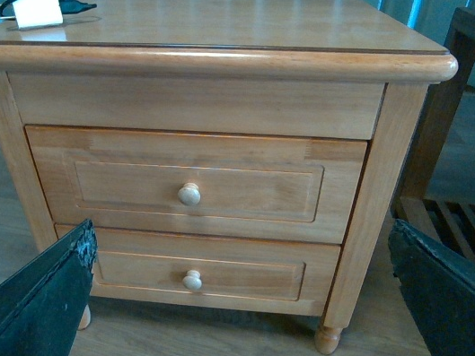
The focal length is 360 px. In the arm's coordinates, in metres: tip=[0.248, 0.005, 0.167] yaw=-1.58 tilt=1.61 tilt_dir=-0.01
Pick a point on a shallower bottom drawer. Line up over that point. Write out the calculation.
Shallower bottom drawer: pixel (197, 273)
Where the gripper would land: below the image
Offset right in the image ≈ -0.031 m
Offset up in the image ≈ 0.277 m
Image right, in the arm's axes = (cos(yaw), sin(yaw)) = (cos(-1.58), sin(-1.58)) = (-0.009, -1.000)
Image up, in the arm's axes = (-sin(yaw), cos(yaw)) = (1.000, -0.009)
Move = offset right · image right + offset up · image up = -0.031 · (-0.009, -1.000) + 0.277 · (1.000, -0.009) = (0.277, 0.029) m
Target = tip + move = (0.248, 0.005) + (0.277, 0.029) = (0.525, 0.034) m
Distance to move = √(0.277² + 0.029²) = 0.279 m
Lined up to begin with (within 0.02 m)? 0.279 ≥ 0.02, so no
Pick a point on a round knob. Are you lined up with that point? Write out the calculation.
Round knob: pixel (189, 194)
Where the gripper would land: below the image
Offset right in the image ≈ -0.033 m
Offset up in the image ≈ 0.249 m
Image right, in the arm's axes = (cos(yaw), sin(yaw)) = (cos(-1.58), sin(-1.58)) = (-0.009, -1.000)
Image up, in the arm's axes = (-sin(yaw), cos(yaw)) = (1.000, -0.009)
Move = offset right · image right + offset up · image up = -0.033 · (-0.009, -1.000) + 0.249 · (1.000, -0.009) = (0.249, 0.031) m
Target = tip + move = (0.248, 0.005) + (0.249, 0.031) = (0.497, 0.036) m
Distance to move = √(0.249² + 0.031²) = 0.251 m
Lined up (within 0.02 m)? 0.251 ≥ 0.02, so no
